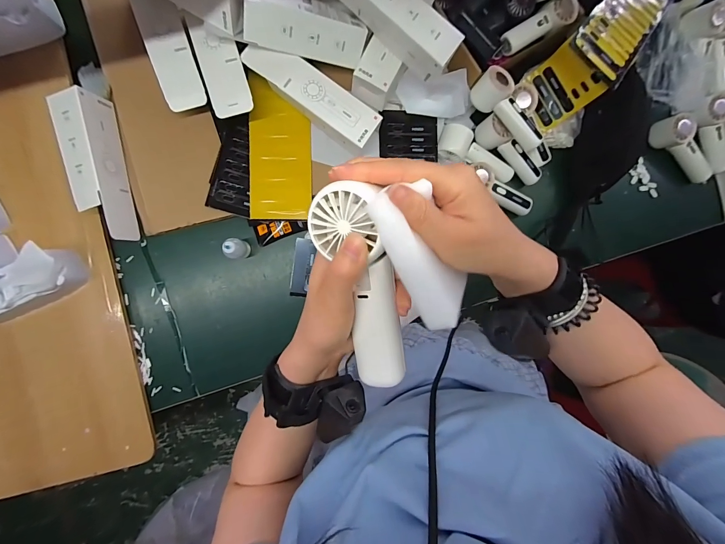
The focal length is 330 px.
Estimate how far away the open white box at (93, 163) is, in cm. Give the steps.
Opposite edges: (74, 85), (116, 239)
Actual size ≈ 26.4 cm
Size in the image = sqrt((116 - 74)^2 + (239 - 85)^2) = 160 px
Depth = focal length * actual size / size in the image = 330 * 26.4 / 160 = 54.5 cm
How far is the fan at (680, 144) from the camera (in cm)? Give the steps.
Opposite edges: (676, 115), (698, 184)
Actual size ≈ 15.1 cm
Size in the image = sqrt((698 - 676)^2 + (184 - 115)^2) = 72 px
Depth = focal length * actual size / size in the image = 330 * 15.1 / 72 = 69.2 cm
